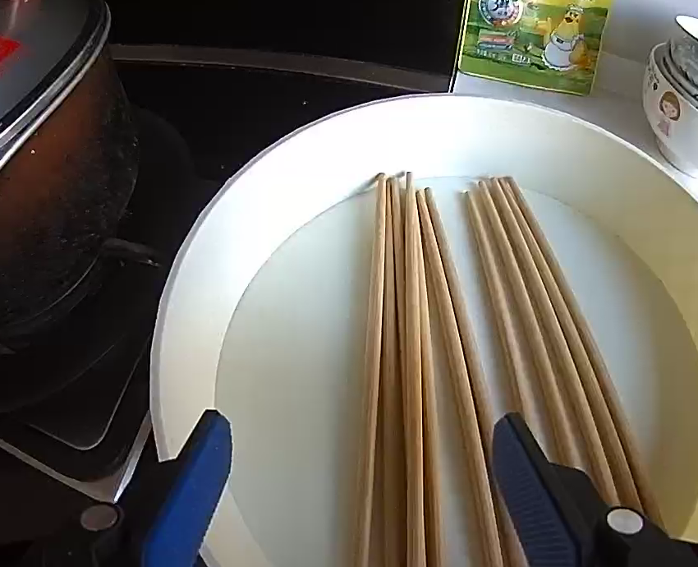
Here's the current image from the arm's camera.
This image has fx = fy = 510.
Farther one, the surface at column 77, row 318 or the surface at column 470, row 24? the surface at column 470, row 24
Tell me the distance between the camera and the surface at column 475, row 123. 0.273 m
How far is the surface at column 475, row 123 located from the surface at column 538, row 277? 0.095 m
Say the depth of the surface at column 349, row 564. 0.187 m
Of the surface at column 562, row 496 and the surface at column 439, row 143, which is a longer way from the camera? the surface at column 439, row 143
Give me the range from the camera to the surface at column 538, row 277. 0.261 m
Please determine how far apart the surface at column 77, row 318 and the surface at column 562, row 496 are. 0.246 m
